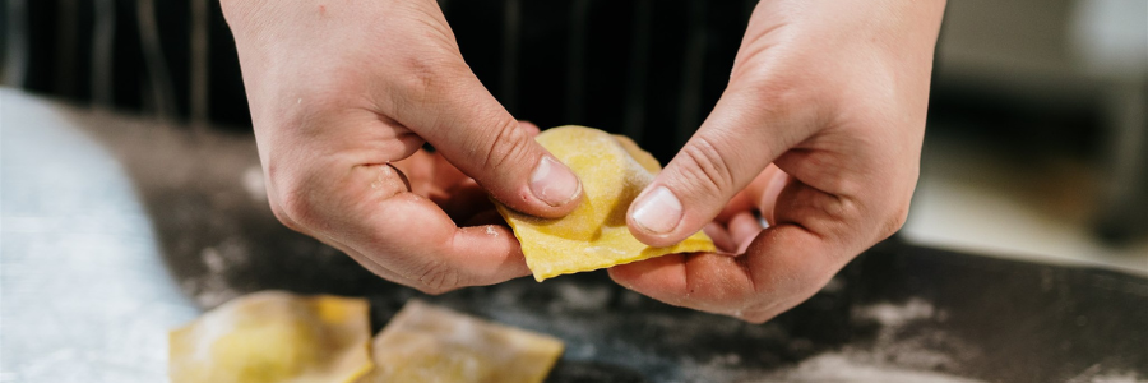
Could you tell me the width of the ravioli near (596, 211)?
Roughly 2.6 in.

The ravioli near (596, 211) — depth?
Roughly 11.3 in.

